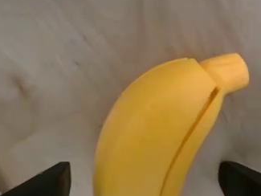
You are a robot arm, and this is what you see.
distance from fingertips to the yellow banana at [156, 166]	3 centimetres.
